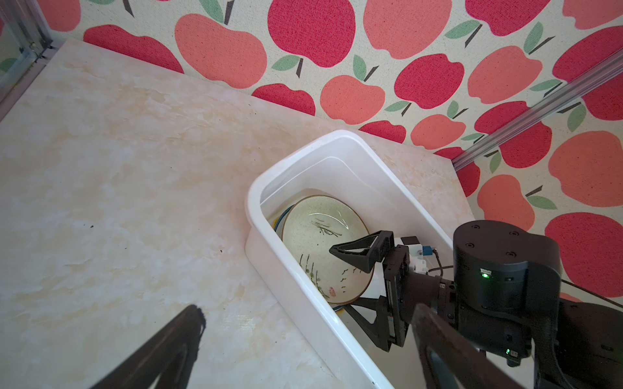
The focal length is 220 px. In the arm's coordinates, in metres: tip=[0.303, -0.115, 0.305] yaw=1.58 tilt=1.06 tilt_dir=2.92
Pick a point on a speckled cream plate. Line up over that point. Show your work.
Speckled cream plate: at (321, 223)
Going straight down, the gripper lands at: (230, 327)
Gap right in the image ~ 0.131 m
Gap up in the image ~ 0.156 m
Image right, in the arm's axes = (cos(yaw), sin(yaw)) = (cos(1.58), sin(1.58)) = (-0.009, 1.000)
Image up, in the arm's axes = (-sin(yaw), cos(yaw)) = (-1.000, -0.009)
Move = gap right * image right + gap up * image up = 0.131 * (-0.009, 1.000) + 0.156 * (-1.000, -0.009) = (-0.157, 0.130) m
Goal = tip + move = (0.303, -0.115) + (-0.157, 0.130) = (0.146, 0.015) m
Distance to move = sqrt((-0.157)**2 + 0.130**2) = 0.204 m
Lined up before moving (within 0.02 m)? 0.204 >= 0.02, so no
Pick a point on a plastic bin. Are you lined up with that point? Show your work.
Plastic bin: at (336, 168)
Going straight down, the gripper lands at: (230, 327)
Gap right in the image ~ 0.135 m
Gap up in the image ~ 0.233 m
Image right, in the arm's axes = (cos(yaw), sin(yaw)) = (cos(1.58), sin(1.58)) = (-0.009, 1.000)
Image up, in the arm's axes = (-sin(yaw), cos(yaw)) = (-1.000, -0.009)
Move = gap right * image right + gap up * image up = 0.135 * (-0.009, 1.000) + 0.233 * (-1.000, -0.009) = (-0.234, 0.133) m
Goal = tip + move = (0.303, -0.115) + (-0.234, 0.133) = (0.069, 0.018) m
Distance to move = sqrt((-0.234)**2 + 0.133**2) = 0.269 m
Lined up (within 0.02 m)? 0.269 >= 0.02, so no
